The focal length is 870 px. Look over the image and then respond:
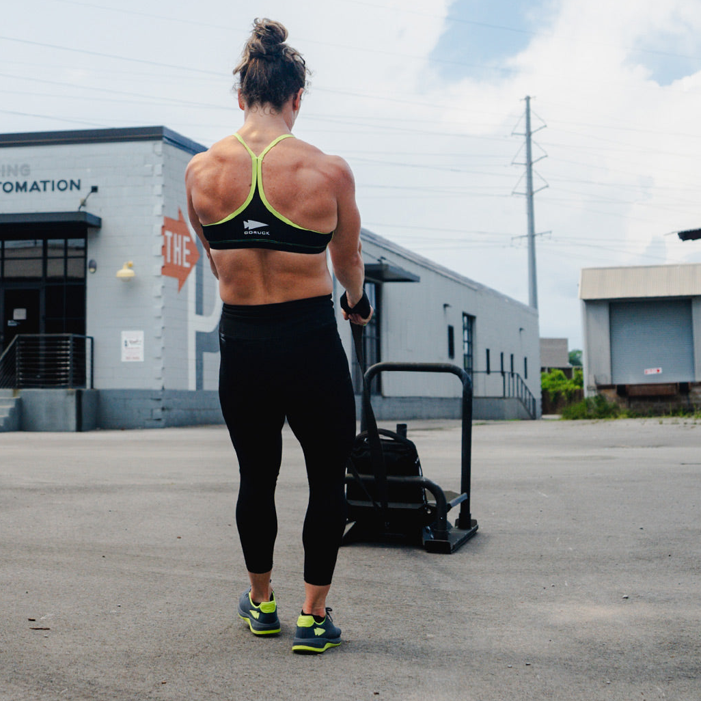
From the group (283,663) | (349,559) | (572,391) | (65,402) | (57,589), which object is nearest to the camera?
(283,663)

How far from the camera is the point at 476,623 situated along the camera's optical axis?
2.95 meters

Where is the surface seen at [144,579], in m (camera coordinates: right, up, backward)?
(-0.83, -0.93, -3.57)

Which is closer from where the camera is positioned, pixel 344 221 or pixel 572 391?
pixel 344 221

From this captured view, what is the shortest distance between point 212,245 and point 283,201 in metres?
0.28

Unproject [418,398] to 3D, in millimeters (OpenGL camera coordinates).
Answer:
(2172, -1535, -27874)

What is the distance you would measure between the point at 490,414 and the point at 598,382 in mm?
5260

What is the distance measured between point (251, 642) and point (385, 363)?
1.78 meters

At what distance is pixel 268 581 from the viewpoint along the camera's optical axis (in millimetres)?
2797

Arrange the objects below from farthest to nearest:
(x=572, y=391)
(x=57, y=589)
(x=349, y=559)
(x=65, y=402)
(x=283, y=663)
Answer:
(x=572, y=391)
(x=65, y=402)
(x=349, y=559)
(x=57, y=589)
(x=283, y=663)

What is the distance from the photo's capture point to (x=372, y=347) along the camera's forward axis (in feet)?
85.9

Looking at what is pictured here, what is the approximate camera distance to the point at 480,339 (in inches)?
1382

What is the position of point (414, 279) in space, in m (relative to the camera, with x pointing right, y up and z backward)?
(1.85, 2.05, -25.20)

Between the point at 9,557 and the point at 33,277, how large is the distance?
1582cm

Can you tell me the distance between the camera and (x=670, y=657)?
2.55 metres

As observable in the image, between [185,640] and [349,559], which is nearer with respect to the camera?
[185,640]

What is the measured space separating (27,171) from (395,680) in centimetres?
1800

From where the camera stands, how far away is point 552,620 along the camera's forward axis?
9.78 feet

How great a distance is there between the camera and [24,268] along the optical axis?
1882cm

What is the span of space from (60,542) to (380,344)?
22.2 m

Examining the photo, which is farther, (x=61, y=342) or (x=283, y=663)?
(x=61, y=342)

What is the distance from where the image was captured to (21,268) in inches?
742

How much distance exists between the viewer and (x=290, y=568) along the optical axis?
3.82 m
